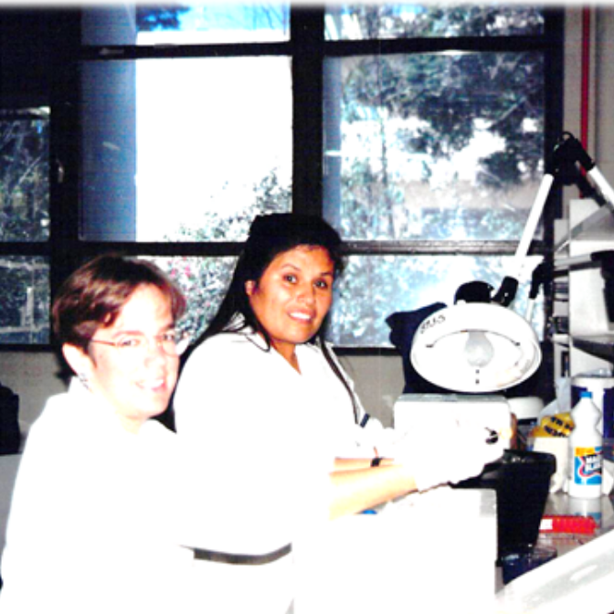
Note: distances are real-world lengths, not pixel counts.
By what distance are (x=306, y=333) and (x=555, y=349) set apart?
169 cm

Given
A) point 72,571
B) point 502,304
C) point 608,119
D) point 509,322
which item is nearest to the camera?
point 72,571

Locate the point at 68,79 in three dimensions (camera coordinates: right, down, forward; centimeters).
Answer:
(-106, -101, 376)

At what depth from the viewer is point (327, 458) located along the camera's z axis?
1662mm

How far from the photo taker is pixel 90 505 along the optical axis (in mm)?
1001

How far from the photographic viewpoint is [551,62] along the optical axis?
350 cm

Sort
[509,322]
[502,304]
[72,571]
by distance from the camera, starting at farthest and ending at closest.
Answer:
[502,304] > [509,322] > [72,571]

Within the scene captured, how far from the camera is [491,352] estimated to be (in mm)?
1471

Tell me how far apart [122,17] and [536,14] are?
1.81 metres

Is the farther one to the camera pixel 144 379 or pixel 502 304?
pixel 502 304

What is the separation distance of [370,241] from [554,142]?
85cm

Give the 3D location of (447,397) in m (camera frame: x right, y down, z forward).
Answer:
(0.26, 0.17, 1.54)

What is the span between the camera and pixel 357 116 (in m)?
3.65

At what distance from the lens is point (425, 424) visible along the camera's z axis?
145 cm

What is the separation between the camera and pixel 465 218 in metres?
3.59

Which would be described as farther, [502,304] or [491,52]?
[491,52]

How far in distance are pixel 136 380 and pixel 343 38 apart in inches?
111

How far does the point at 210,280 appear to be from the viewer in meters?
3.74

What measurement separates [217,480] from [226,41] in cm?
297

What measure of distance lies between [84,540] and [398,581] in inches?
16.0

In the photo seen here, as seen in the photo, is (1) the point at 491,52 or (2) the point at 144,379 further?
(1) the point at 491,52

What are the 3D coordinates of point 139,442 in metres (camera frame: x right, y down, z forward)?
(-0.22, 0.18, 1.13)

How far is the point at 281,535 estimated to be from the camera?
1116mm
